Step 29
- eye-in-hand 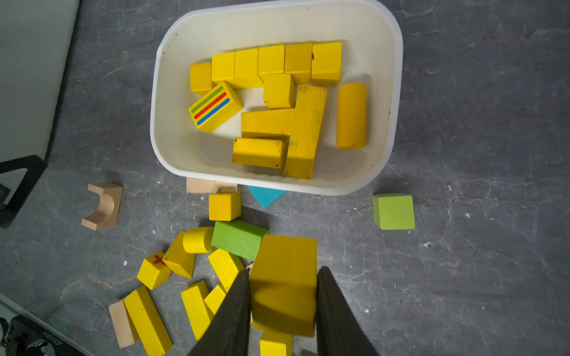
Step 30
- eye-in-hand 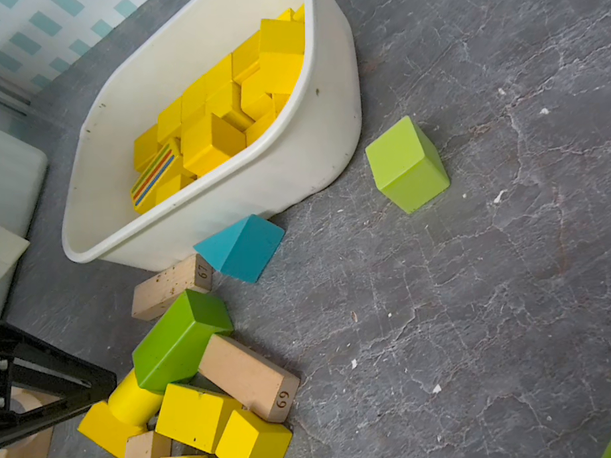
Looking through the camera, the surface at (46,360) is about 33.6 centimetres away.
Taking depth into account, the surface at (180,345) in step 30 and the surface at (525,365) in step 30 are 21.8 centimetres apart.
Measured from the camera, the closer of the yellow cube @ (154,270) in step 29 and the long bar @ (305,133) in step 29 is the long bar.
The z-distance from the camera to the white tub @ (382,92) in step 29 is 18.7 centimetres.
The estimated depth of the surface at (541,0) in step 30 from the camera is 23.8 centimetres.
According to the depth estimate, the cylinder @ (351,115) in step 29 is 20.7 centimetres from the camera.
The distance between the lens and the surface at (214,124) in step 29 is 26.0 centimetres.
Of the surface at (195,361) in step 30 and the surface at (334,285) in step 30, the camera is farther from the surface at (195,361) in step 30.
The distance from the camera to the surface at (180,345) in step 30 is 30.9 centimetres.
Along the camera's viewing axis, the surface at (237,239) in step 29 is 23.1 centimetres out.
